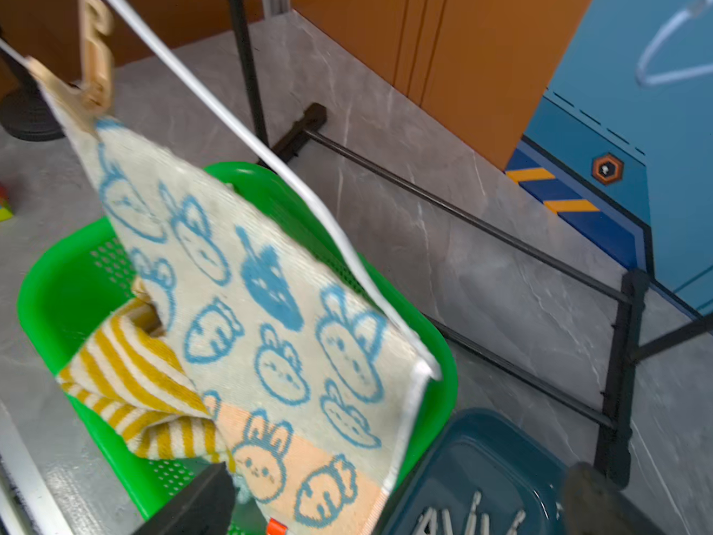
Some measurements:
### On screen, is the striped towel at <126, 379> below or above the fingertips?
In the frame, the striped towel at <126, 379> is above the fingertips.

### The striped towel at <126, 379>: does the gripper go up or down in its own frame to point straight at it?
To aim directly at the striped towel at <126, 379>, the end effector must shift, in its own frame, down.

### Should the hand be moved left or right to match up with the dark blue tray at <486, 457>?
My answer: right.

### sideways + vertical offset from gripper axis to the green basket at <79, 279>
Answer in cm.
The in-plane displacement from the gripper axis to the green basket at <79, 279> amounts to 32.5 centimeters to the left and 7.9 centimeters down.

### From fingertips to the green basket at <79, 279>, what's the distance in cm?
The fingertips are 42.4 centimeters from the green basket at <79, 279>.

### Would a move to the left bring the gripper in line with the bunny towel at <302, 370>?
Yep.

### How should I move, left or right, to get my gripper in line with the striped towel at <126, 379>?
I'd say left.

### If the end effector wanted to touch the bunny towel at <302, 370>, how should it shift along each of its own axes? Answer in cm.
In the end effector's own frame, reaching the bunny towel at <302, 370> takes a move of 5.5 centimeters to the left, 4.8 centimeters down and 9.9 centimeters forward.

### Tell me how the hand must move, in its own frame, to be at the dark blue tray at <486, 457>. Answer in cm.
In the end effector's own frame, reaching the dark blue tray at <486, 457> takes a move of 9.6 centimeters to the right, 26.4 centimeters down and 21.8 centimeters forward.

